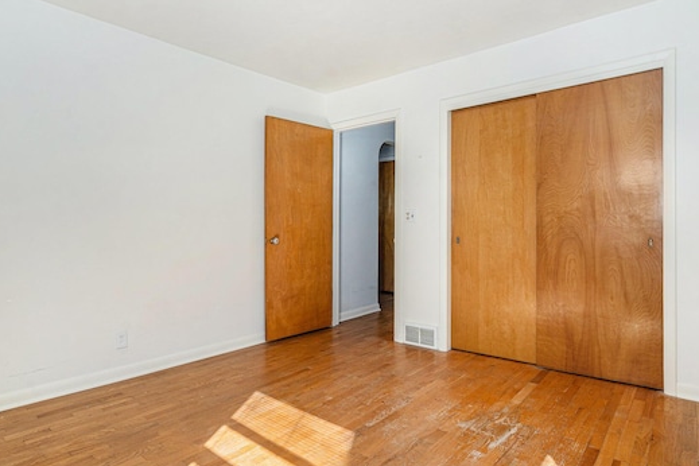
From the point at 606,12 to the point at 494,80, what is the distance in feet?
2.79

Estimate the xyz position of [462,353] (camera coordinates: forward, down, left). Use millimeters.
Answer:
(3594, 1032, -975)

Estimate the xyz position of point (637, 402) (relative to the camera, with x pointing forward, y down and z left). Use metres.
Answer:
(2.54, 1.03, -1.77)

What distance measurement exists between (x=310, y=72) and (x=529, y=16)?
6.35 feet

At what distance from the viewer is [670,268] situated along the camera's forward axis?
260 centimetres

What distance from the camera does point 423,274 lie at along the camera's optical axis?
150 inches

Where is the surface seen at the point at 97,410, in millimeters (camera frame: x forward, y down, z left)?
(2618, 1072, 1525)

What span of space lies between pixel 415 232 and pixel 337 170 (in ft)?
4.20

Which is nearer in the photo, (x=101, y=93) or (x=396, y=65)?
(x=101, y=93)

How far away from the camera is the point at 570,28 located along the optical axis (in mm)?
2950

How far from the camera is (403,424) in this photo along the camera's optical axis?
7.65ft

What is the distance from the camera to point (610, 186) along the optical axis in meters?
2.84

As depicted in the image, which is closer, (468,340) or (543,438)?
(543,438)

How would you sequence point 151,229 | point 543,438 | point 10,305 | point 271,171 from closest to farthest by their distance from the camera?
point 543,438, point 10,305, point 151,229, point 271,171

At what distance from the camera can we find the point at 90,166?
2.93 metres

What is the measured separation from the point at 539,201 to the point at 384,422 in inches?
78.1

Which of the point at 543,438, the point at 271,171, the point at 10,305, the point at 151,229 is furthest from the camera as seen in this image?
the point at 271,171

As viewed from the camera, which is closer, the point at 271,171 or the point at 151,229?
the point at 151,229

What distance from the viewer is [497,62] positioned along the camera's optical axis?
332cm

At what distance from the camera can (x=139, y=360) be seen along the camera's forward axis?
10.5ft

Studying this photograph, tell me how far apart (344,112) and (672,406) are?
364cm

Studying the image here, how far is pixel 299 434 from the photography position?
2.26m

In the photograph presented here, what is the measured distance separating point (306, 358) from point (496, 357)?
61.9 inches
